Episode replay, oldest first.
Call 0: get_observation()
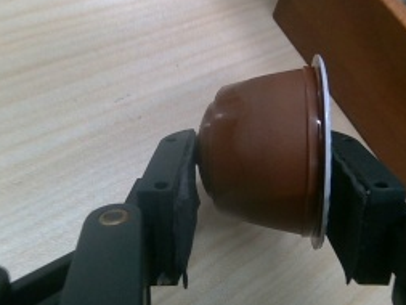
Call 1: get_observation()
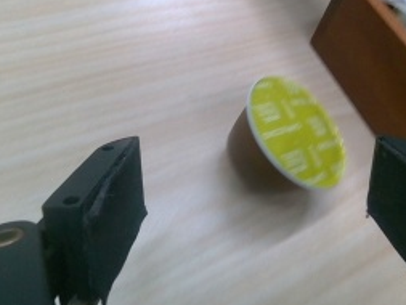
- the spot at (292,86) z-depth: 16 centimeters
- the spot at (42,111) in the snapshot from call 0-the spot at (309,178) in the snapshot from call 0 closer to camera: The spot at (309,178) in the snapshot from call 0
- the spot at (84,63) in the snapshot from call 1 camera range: 18 centimeters
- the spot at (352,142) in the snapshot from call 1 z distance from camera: 18 centimeters
